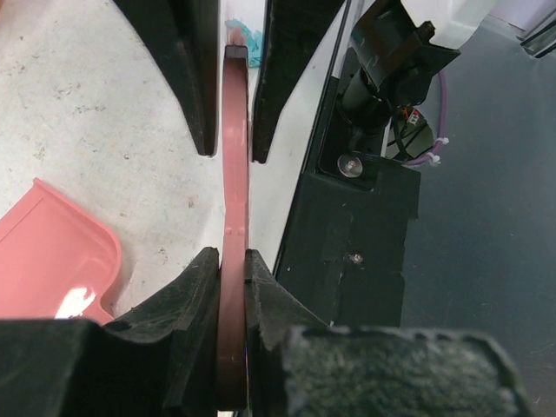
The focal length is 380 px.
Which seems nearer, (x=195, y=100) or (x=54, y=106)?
(x=195, y=100)

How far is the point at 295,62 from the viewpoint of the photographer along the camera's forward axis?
0.136 metres

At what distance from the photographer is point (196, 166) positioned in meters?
0.387

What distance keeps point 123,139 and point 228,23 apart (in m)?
0.205

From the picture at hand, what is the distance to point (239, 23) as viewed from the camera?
1.540ft

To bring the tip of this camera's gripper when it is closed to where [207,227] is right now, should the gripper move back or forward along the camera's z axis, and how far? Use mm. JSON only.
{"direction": "forward", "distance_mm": 219}

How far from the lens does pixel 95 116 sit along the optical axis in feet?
1.235

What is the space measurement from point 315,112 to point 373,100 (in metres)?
0.077

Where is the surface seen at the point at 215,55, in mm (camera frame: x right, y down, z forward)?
(-27, -66, 160)

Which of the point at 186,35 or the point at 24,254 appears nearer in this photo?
the point at 186,35

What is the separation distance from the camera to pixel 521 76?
23.22 inches

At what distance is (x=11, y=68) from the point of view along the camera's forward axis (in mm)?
370

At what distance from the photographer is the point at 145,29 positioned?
0.125 m

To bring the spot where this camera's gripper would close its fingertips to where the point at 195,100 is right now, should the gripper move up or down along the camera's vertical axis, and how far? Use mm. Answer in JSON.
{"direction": "up", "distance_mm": 64}

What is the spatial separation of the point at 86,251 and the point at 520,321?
45.5 cm

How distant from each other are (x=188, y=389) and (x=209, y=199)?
12.49 inches

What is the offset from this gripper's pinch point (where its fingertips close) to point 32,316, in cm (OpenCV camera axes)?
(-18.7, 7.2, 14.6)

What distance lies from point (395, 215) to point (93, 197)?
0.319 m

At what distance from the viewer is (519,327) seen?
1.388 feet

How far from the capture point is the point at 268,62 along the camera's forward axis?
137 millimetres

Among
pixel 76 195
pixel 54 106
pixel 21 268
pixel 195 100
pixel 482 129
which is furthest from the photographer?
pixel 482 129

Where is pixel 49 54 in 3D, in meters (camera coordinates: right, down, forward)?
(-0.248, -0.168, 0.388)

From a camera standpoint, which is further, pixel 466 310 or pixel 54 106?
pixel 466 310

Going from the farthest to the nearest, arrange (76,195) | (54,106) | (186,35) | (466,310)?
(466,310) > (54,106) > (76,195) > (186,35)

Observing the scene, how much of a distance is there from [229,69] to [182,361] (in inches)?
4.40

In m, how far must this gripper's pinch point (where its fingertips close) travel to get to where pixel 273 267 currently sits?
0.227

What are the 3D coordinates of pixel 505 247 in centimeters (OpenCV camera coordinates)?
(26.4, 4.5, 46.0)
